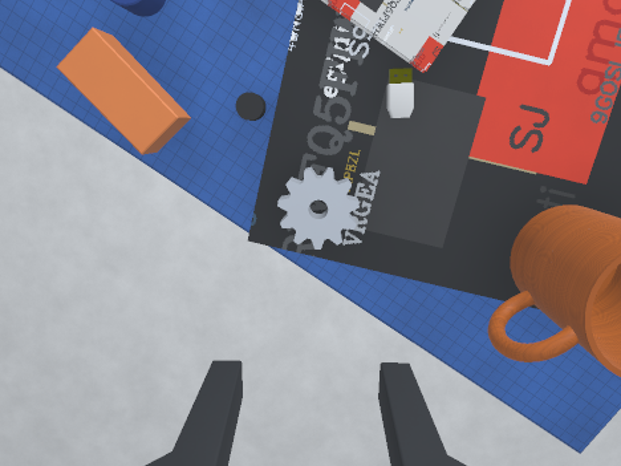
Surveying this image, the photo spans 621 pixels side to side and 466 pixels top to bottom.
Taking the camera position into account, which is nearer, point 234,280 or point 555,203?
point 555,203

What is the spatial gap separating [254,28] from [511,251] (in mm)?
221

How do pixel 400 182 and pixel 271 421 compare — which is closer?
pixel 400 182

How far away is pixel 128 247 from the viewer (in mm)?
1002

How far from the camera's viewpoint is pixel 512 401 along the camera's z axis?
387 millimetres

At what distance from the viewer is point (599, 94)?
34.2cm

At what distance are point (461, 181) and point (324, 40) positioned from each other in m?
0.125

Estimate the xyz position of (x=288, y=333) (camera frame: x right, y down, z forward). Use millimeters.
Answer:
(-41, 190, 1024)

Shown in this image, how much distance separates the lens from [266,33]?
34.5 cm

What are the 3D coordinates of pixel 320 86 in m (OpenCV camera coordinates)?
(0.006, -0.093, 0.347)

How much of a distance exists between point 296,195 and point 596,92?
0.653 ft

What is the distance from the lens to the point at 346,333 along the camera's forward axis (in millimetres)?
1020

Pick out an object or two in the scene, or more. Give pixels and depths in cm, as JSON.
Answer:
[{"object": "mug", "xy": [569, 283], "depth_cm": 27.6}, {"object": "block", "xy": [124, 92], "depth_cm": 32.3}, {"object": "gear", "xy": [313, 221], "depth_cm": 34.3}, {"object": "cap", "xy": [251, 106], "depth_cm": 33.7}, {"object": "plug", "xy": [401, 93], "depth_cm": 33.8}]

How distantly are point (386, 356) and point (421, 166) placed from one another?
72.9 centimetres

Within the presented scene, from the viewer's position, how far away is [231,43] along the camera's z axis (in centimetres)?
34.6

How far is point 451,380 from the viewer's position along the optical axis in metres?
1.031

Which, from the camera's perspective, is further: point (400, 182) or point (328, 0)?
point (400, 182)

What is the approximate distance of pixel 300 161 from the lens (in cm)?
35.7
